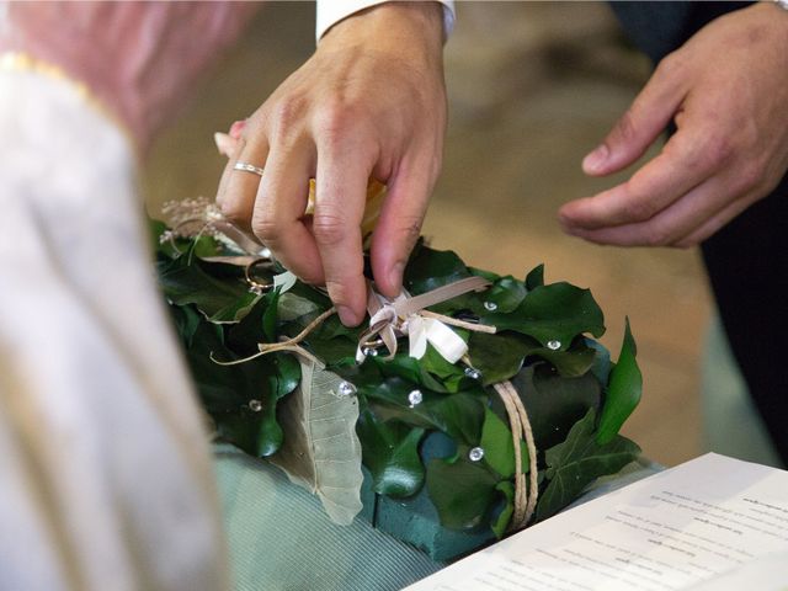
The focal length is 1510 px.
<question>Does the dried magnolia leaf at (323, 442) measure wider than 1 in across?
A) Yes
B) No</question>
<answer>A</answer>
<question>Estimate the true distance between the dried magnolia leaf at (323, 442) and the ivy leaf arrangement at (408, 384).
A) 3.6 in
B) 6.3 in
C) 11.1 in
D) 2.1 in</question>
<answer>D</answer>
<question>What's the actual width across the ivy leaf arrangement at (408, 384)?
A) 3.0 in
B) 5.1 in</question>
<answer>B</answer>
